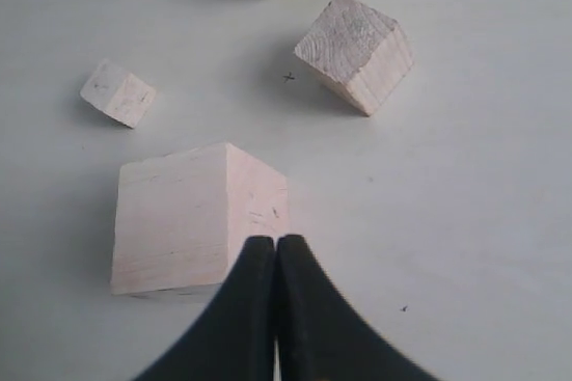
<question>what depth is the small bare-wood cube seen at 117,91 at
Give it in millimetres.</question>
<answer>Depth: 417 mm.</answer>
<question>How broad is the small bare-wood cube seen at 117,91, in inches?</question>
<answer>roughly 2.1 in</answer>
